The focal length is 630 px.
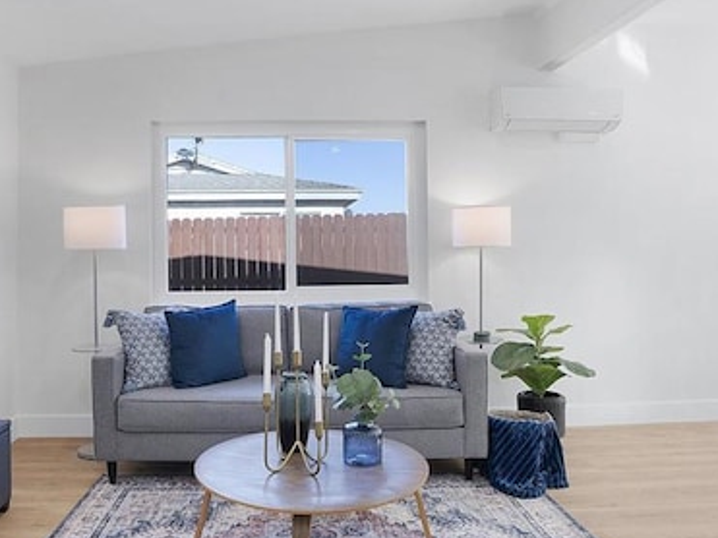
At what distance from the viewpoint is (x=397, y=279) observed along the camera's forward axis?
14.9ft

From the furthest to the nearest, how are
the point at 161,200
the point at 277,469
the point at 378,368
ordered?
the point at 161,200, the point at 378,368, the point at 277,469

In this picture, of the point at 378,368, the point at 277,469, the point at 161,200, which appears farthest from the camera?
the point at 161,200

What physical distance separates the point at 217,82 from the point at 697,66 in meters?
3.39

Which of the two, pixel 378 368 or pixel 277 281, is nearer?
pixel 378 368

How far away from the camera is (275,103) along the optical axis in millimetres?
4295

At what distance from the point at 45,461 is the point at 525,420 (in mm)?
2735

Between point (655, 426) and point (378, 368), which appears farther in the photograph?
point (655, 426)

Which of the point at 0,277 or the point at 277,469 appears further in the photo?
the point at 0,277

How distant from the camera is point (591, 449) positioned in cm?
407

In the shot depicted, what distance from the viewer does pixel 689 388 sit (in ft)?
15.7

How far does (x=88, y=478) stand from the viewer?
3315 mm

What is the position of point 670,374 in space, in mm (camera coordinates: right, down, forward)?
(2174, 743, 4746)

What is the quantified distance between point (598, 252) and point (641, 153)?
2.51 feet

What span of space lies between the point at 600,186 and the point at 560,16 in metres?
1.20

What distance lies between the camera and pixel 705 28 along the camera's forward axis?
4771mm

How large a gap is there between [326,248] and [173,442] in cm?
177

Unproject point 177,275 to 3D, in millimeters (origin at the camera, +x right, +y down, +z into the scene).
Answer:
(-1275, 45, 4312)

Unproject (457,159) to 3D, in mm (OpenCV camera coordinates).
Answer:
(666, -761, 4498)

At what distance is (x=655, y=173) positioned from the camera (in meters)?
4.73

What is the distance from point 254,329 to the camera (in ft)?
12.7

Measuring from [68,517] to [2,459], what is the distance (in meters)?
0.40

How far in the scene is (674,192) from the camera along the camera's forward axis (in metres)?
4.76
